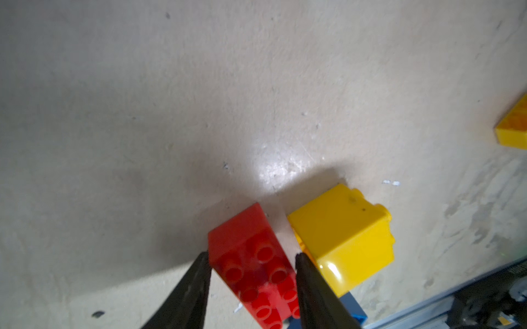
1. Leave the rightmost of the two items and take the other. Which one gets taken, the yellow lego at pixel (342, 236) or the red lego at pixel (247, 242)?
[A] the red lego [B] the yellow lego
A
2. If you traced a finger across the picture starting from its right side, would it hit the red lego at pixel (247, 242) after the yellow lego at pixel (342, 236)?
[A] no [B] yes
B
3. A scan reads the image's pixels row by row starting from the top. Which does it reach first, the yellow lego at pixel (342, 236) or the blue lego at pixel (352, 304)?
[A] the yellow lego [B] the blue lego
A
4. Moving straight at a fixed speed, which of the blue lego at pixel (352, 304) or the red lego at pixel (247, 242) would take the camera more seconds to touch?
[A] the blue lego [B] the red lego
A
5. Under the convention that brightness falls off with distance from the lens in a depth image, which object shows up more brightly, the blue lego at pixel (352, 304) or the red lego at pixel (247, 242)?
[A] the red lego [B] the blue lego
A
